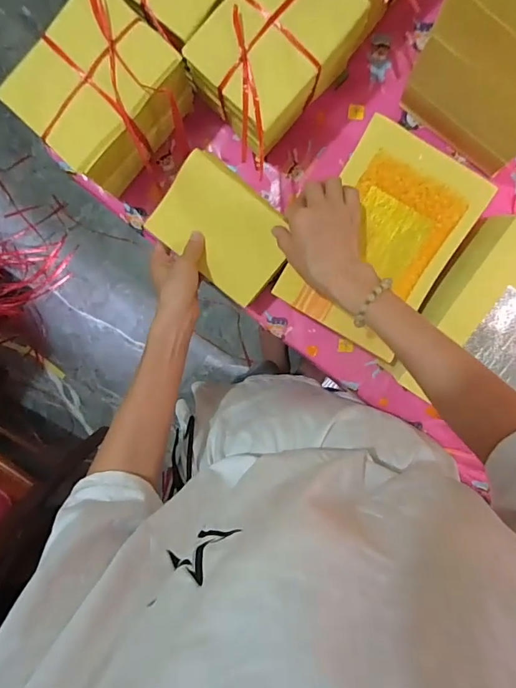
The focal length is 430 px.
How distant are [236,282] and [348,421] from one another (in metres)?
0.218

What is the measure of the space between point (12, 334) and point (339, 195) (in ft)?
4.175

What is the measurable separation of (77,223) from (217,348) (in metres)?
0.569

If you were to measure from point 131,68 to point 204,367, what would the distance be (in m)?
0.980

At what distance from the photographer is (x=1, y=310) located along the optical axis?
3.745ft

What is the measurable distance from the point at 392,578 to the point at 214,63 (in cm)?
48.6

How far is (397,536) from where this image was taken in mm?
266

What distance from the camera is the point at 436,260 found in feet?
1.629

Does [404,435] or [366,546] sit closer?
[366,546]

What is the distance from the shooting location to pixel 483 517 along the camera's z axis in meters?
0.284

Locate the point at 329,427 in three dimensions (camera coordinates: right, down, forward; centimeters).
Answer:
(7.9, 9.1, 46.6)

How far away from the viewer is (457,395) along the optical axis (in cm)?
35.3

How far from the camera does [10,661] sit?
23.9 centimetres

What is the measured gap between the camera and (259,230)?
1.711ft

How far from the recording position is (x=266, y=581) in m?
0.232

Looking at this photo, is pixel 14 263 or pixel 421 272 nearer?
pixel 421 272

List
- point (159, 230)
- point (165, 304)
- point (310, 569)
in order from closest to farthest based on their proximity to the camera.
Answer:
point (310, 569), point (165, 304), point (159, 230)

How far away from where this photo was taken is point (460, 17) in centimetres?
36.7

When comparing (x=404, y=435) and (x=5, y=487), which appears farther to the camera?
(x=5, y=487)

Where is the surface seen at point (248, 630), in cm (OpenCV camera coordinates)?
(-0.4, 13.9, 20.8)

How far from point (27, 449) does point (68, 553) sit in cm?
95.9

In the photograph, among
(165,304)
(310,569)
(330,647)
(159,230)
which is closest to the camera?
(330,647)

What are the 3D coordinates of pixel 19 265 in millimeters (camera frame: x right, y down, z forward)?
(-727, -240, 1299)
